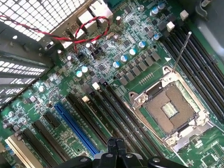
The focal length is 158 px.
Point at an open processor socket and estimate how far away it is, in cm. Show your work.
Pixel: (170, 109)
Endpoints: (155, 121), (193, 92)
Apparent size = sqrt((193 - 155)**2 + (121 - 92)**2) = 48 px
True size ~ 6.3 cm
Depth = focal length * true size / apparent size = 158 * 6.3 / 48 = 20.7 cm
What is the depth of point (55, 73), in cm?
21.4
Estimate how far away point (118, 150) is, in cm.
12.7
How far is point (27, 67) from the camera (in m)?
0.159
